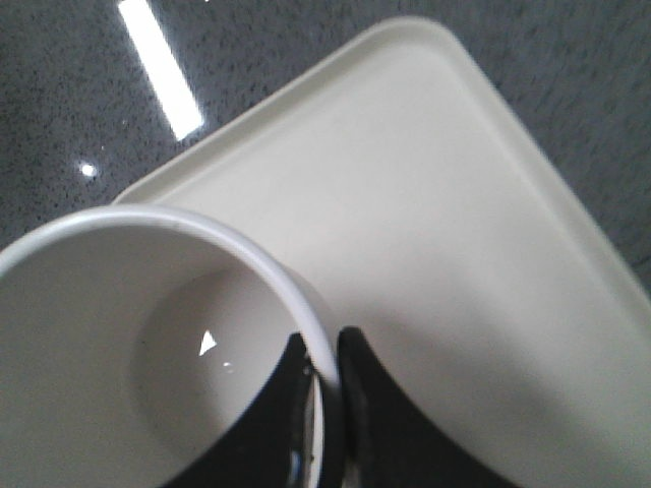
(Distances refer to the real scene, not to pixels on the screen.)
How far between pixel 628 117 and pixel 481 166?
6.7 cm

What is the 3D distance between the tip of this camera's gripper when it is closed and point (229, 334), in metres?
0.065

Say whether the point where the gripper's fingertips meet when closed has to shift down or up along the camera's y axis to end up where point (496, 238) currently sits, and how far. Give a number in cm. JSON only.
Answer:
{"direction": "up", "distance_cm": 2.9}

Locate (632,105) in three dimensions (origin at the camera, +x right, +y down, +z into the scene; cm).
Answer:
(14.2, -5.8, 23.2)

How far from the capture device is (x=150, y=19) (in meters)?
0.336

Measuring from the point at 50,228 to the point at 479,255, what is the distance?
0.177 m

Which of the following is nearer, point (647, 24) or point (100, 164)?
point (647, 24)

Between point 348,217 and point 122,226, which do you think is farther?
point 348,217

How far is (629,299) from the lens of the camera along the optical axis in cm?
20.4

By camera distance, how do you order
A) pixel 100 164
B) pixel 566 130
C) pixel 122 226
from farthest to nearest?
pixel 100 164, pixel 566 130, pixel 122 226

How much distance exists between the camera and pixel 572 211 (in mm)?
217

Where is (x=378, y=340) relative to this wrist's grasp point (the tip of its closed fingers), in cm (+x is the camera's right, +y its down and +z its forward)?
(2.3, 1.8, 11.7)

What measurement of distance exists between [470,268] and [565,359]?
2.07 inches

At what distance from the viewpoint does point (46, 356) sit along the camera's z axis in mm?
139

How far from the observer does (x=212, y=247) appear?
0.150 metres

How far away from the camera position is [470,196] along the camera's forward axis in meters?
0.238

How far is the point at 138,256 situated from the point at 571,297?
0.175m

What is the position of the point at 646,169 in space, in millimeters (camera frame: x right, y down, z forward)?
(142, -28, 222)

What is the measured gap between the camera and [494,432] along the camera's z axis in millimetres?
210

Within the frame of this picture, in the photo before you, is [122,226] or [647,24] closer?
[122,226]

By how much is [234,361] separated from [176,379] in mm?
20

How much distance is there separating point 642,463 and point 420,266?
0.373 feet

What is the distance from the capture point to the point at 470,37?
0.867 feet

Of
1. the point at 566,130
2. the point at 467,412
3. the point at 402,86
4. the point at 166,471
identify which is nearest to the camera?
the point at 166,471

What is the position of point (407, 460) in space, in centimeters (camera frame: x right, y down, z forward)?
(1.1, 3.0, 6.6)

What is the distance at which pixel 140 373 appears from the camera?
0.549 feet

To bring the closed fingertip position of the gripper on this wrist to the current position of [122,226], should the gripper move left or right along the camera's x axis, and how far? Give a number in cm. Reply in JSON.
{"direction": "left", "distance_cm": 4.9}
